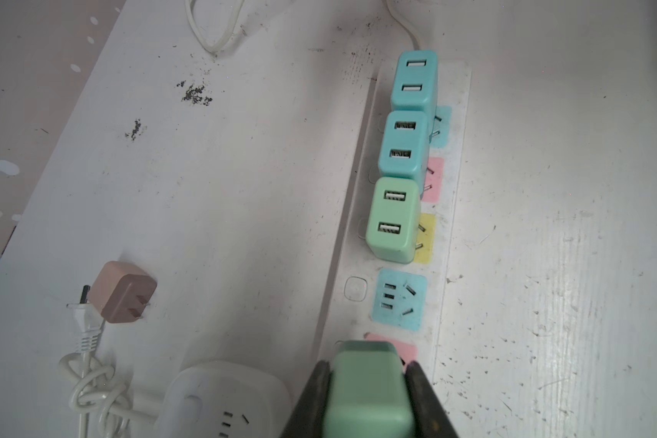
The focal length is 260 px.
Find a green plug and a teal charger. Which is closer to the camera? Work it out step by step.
Green plug: pixel (369, 420), depth ≈ 6.8 cm
Teal charger: pixel (405, 145), depth ≈ 15.4 cm
Comparison: 6.8 < 15.4
Answer: green plug
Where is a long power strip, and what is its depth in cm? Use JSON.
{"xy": [349, 324], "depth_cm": 18.1}
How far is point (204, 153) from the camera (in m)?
0.293
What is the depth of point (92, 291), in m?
0.249
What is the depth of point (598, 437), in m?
0.160
